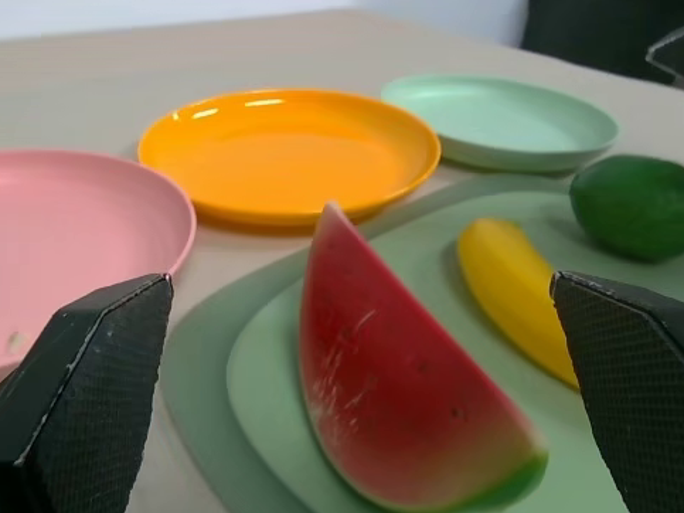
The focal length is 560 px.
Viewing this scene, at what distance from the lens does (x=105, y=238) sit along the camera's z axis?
0.283m

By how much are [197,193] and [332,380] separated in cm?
19.1

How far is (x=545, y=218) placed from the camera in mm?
344

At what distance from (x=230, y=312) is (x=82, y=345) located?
17.6 centimetres

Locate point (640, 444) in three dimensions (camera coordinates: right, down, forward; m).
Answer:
(0.040, 0.025, 0.077)

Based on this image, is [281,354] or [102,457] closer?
[102,457]

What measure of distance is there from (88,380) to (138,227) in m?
0.239

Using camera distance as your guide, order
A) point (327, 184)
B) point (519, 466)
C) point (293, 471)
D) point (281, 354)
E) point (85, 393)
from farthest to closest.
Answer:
point (327, 184) → point (281, 354) → point (293, 471) → point (519, 466) → point (85, 393)

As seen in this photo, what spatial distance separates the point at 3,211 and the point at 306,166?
7.37 inches

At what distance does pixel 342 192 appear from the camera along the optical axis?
1.153 feet

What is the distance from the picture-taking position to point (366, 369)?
0.166 m

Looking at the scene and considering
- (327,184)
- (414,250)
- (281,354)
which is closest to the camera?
(281,354)

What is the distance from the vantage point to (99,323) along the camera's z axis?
71mm

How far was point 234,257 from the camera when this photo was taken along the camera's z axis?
283 millimetres

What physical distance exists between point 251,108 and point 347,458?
1.096 feet

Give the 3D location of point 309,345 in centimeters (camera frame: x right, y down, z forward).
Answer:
(-1.1, 3.1, 19.6)

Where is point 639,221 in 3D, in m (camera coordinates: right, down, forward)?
(0.152, -0.018, 0.290)

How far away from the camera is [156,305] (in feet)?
0.299

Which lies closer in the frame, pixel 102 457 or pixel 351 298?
pixel 102 457

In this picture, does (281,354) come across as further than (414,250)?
No

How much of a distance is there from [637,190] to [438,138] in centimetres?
15.0

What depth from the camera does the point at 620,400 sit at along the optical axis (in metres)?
0.082

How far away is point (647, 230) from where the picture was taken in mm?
289
